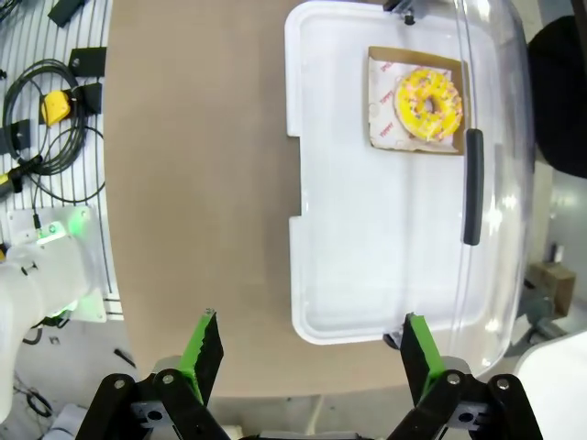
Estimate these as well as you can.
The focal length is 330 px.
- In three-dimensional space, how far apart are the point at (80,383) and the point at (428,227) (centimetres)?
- 195.9 cm
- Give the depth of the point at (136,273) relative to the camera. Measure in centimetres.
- 43.4 cm
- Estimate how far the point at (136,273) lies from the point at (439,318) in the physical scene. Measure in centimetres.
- 45.7 cm
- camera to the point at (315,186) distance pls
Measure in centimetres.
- 41.9 cm
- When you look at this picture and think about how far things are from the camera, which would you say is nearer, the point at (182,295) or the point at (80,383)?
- The point at (182,295)
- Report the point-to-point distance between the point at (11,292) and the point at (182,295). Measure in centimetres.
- 26.8 cm
